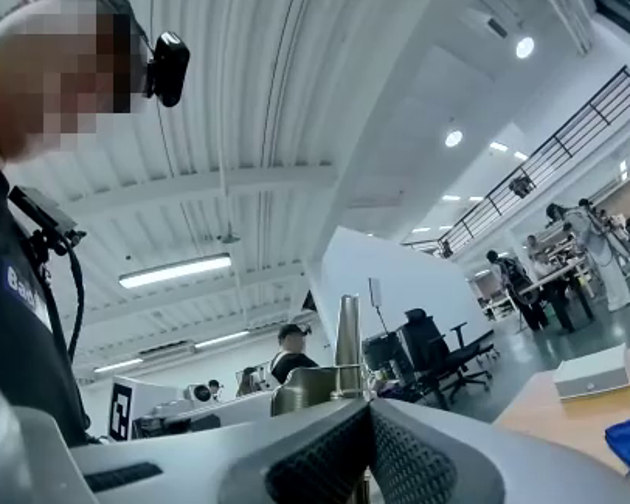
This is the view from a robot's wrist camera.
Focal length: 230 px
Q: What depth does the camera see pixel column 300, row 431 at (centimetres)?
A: 7.4 centimetres
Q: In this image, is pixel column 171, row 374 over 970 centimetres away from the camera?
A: Nope
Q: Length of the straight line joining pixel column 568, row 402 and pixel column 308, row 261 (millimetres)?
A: 3361 millimetres
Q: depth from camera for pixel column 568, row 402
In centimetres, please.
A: 34.6 centimetres
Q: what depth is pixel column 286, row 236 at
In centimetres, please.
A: 320.0 centimetres
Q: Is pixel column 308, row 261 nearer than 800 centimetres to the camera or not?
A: Yep
